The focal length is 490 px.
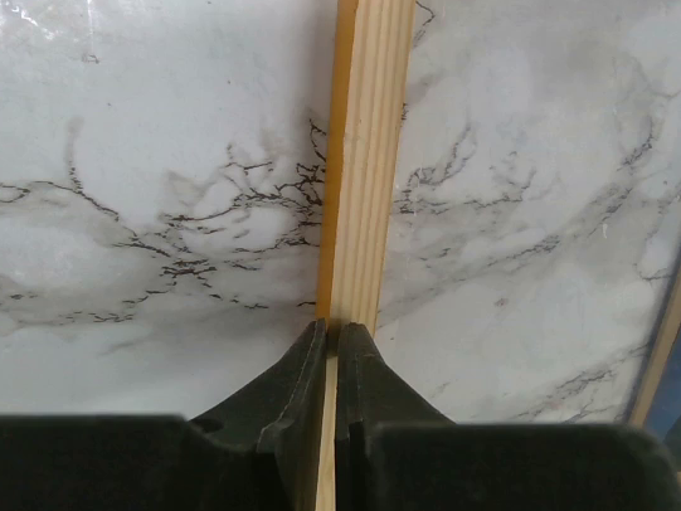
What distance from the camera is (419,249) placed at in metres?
0.171

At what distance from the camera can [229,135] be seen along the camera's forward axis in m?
0.141

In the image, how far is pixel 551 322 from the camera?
201mm

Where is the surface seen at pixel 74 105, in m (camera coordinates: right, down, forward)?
(-0.068, -0.038, 0.128)

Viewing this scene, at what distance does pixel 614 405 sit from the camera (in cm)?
23.2

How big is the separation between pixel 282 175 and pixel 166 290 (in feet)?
0.162

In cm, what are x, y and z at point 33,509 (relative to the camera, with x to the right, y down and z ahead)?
(-1.9, 1.6, 3.0)

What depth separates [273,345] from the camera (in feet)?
0.551

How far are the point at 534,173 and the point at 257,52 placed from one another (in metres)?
0.102

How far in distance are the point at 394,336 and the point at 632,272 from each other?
11.0cm

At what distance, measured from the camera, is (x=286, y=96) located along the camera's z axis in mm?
142

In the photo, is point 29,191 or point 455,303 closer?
point 29,191

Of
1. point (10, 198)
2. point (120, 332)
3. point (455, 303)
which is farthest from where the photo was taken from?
point (455, 303)

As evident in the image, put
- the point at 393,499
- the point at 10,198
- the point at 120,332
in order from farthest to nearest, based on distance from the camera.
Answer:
the point at 120,332, the point at 10,198, the point at 393,499

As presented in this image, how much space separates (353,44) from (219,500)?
0.402ft

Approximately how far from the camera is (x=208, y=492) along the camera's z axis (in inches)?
1.64

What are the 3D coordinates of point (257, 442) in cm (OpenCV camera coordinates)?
(-1.1, 2.4, 6.4)

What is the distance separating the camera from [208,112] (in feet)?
0.452

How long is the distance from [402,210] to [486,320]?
0.198ft

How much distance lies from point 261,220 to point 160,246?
30 millimetres

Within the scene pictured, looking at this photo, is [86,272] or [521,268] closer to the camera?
[86,272]

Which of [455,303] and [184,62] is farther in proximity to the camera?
[455,303]

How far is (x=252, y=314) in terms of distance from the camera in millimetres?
161
